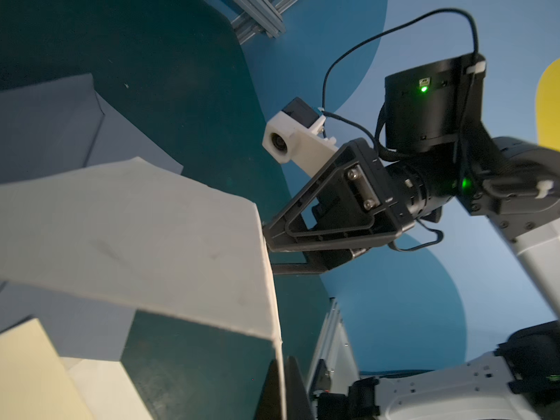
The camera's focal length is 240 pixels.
1. how far behind pixel x=191, y=366, depth-wise, is pixel x=365, y=283?
approx. 15.4 inches
2. the camera and pixel x=487, y=289 more than 10 inches apart?
yes
3. What's the 3D distance pixel x=488, y=50 to pixel x=191, y=366?
approx. 26.6 inches
4. how far pixel x=410, y=336 from pixel x=487, y=289
approx. 8.9 inches
5. Pixel x=365, y=283 from pixel x=96, y=360, distance?
approx. 24.0 inches
